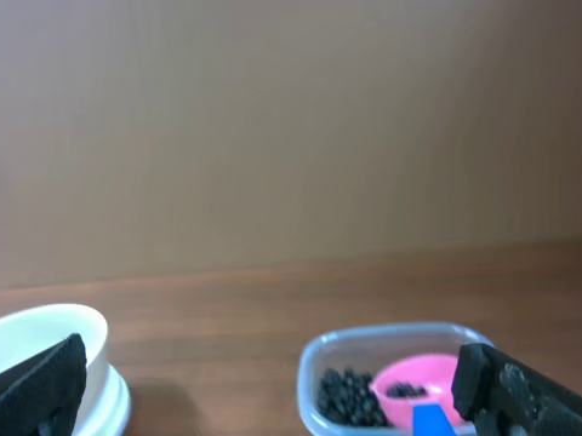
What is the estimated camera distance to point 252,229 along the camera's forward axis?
64.5cm

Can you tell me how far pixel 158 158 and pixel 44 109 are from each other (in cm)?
18.4

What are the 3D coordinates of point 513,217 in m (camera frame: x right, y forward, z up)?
(0.352, 0.633, 0.001)

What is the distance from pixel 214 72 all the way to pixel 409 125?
294 millimetres

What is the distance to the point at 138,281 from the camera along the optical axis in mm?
664

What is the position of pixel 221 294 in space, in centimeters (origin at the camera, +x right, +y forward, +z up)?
(-10.6, 59.1, -11.6)

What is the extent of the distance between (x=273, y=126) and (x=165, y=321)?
320 mm

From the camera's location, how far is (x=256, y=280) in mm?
624

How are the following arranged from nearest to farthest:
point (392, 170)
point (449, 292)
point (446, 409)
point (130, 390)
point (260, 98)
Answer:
point (446, 409), point (130, 390), point (449, 292), point (260, 98), point (392, 170)

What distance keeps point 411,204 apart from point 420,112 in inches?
5.57

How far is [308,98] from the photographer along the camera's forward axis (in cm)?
57.0

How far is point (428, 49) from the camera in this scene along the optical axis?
1.788ft

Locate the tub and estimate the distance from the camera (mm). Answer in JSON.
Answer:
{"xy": [330, 351], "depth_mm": 351}

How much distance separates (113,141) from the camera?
0.595 metres

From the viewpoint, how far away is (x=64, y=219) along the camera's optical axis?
643 mm

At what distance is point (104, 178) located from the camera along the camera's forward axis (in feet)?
2.024

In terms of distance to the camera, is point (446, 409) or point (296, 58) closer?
point (446, 409)

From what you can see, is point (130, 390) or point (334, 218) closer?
point (130, 390)
